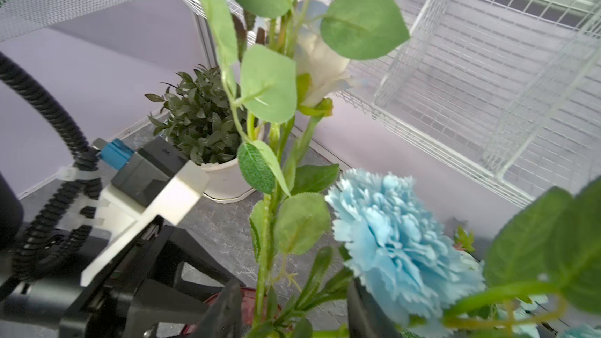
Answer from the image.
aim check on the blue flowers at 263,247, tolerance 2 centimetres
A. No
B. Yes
A
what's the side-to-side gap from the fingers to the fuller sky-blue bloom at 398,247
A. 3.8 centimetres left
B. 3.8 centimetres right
B
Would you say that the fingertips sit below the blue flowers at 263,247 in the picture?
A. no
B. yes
B
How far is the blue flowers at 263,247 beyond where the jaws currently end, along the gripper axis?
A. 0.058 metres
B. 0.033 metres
A
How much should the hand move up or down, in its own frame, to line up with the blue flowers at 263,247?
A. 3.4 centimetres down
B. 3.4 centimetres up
A
